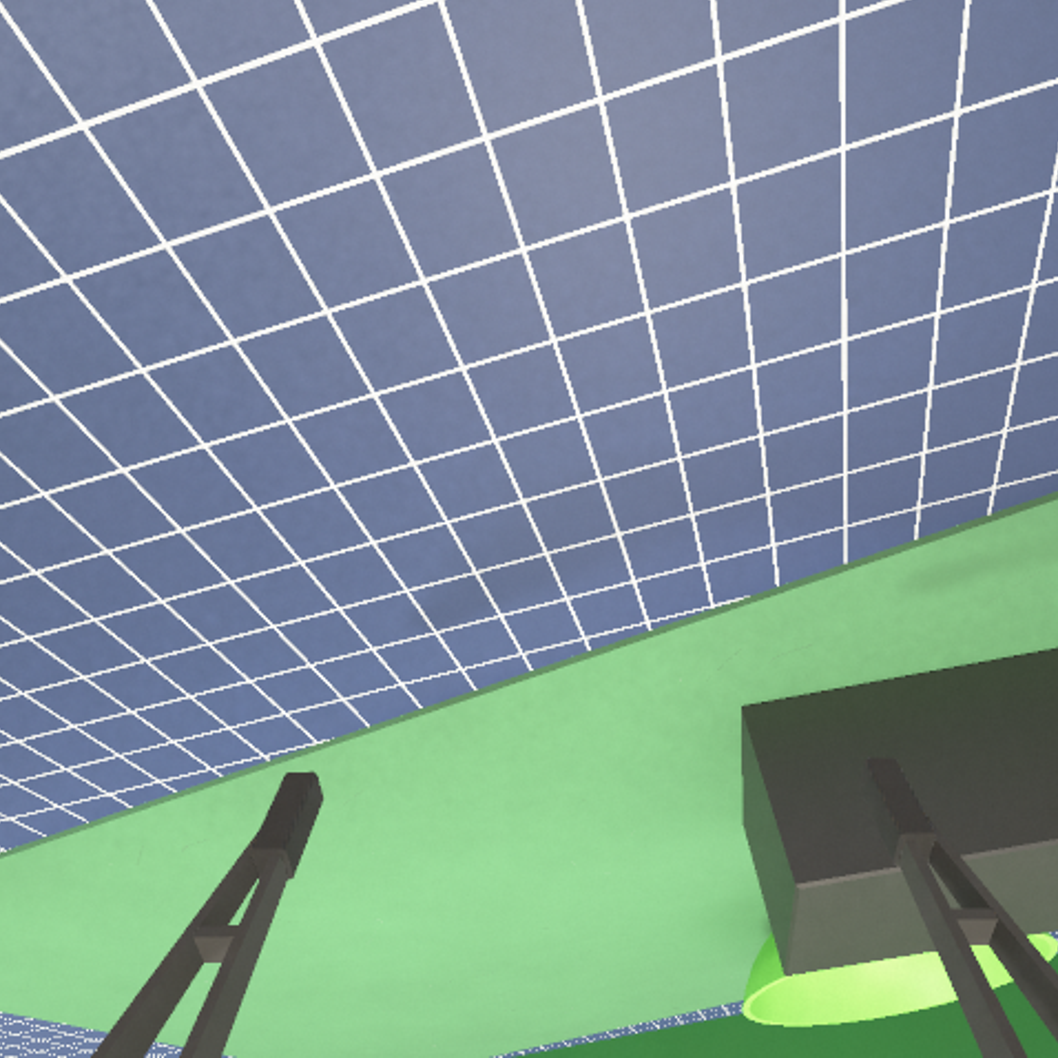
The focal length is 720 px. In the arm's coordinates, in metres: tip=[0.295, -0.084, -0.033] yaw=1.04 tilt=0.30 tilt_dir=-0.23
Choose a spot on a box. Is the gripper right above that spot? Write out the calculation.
Box: at (1023, 789)
Where the gripper would land: (568, 599)
Error right in the picture: about 0.099 m
Error up in the picture: about -0.039 m
Picture right, in the arm's axes = (cos(yaw), sin(yaw)) = (cos(1.04), sin(1.04)) = (0.506, 0.862)
Picture up, in the arm's axes = (-sin(yaw), cos(yaw)) = (-0.862, 0.506)
Move = error right * picture right + error up * picture up = 0.099 * (0.506, 0.862) + (-0.039) * (-0.862, 0.506) = (0.084, 0.066) m
Goal = tip + move = (0.295, -0.084) + (0.084, 0.066) = (0.379, -0.018) m
Distance to move = sqrt(0.084^2 + 0.066^2) = 0.107 m
Lined up (within 0.02 m)? 0.107 >= 0.02, so no
